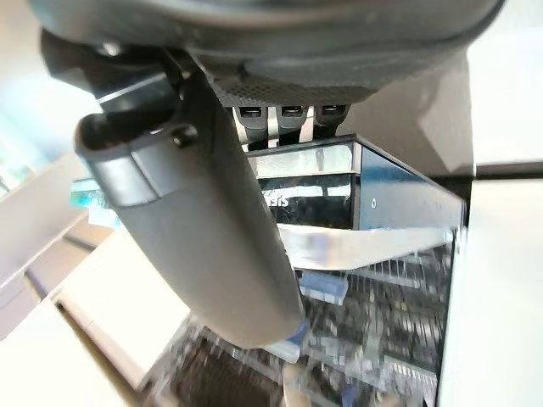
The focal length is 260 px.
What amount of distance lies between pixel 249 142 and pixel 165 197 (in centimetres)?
10.3

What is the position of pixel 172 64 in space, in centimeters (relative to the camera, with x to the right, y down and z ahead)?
(-2.0, -3.0, 5.3)

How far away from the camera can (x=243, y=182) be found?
0.07 metres

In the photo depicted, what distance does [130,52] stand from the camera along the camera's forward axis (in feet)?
0.16

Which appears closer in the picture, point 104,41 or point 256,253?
point 104,41

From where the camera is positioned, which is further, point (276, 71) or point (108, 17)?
point (276, 71)

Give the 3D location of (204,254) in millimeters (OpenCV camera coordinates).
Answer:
(-17, 11, 65)

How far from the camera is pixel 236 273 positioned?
7.0 cm

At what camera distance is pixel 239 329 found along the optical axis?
84mm

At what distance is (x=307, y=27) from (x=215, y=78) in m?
0.03

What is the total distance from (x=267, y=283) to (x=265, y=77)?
5.7 cm

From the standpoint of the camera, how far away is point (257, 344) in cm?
9.2

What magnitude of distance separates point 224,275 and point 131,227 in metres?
0.03

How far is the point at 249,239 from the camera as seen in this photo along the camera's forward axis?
0.07m

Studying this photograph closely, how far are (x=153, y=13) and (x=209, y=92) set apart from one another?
0.059 ft

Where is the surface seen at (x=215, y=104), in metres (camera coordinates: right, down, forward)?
(-0.013, -0.025, 0.060)

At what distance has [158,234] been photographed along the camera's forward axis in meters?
0.06

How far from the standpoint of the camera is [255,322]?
0.08 meters

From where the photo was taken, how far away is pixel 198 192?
0.06 metres
